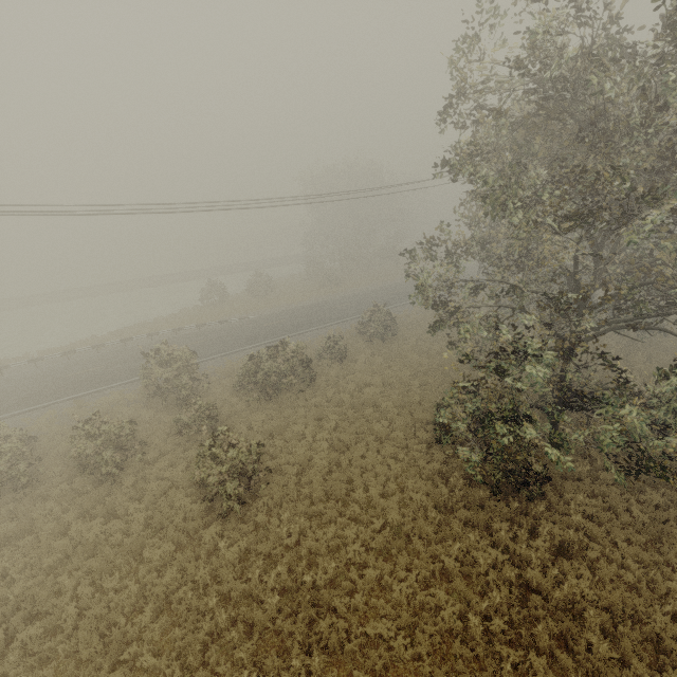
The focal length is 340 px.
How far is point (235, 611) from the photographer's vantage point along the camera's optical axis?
9711 mm

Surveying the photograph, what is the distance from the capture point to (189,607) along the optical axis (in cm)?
966

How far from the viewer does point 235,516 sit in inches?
487

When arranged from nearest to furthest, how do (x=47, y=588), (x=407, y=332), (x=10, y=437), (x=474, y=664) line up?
1. (x=474, y=664)
2. (x=47, y=588)
3. (x=10, y=437)
4. (x=407, y=332)

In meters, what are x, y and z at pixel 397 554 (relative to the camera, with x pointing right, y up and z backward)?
(1.88, -6.93, -10.84)

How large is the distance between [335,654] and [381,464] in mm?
6794

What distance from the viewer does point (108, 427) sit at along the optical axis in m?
14.5

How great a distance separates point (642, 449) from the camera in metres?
9.65

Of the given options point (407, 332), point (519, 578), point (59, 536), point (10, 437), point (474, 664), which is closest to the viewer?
point (474, 664)

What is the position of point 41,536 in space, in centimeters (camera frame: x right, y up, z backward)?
(-1054, -704, -1202)

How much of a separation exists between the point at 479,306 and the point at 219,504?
41.4 feet

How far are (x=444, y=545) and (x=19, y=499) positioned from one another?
55.1 feet

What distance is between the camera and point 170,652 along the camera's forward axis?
29.3 feet

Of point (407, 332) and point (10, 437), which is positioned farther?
point (407, 332)

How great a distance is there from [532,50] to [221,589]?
16.7 metres

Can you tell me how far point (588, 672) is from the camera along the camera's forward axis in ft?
26.1

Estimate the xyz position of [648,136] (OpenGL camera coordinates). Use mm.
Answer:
(6854, 4449, -7473)

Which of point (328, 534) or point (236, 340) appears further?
point (236, 340)

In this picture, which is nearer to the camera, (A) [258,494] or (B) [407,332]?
(A) [258,494]
